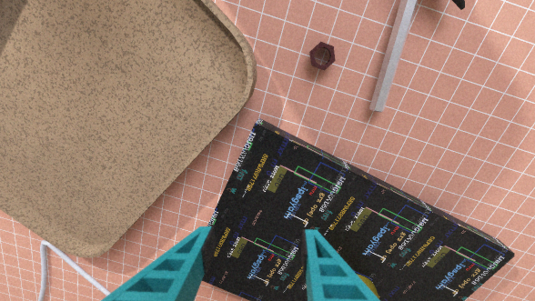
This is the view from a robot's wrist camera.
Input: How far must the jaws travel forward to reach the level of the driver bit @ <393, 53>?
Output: approximately 2.6 in
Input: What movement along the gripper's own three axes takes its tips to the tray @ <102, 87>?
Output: 4.1 in left / 2.1 in up / 3.0 in forward
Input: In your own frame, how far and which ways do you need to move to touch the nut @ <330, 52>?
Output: 1.4 in right / 2.9 in up / 2.6 in forward
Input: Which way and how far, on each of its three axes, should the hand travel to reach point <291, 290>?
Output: 0.6 in right / 3.6 in down / 2.4 in forward
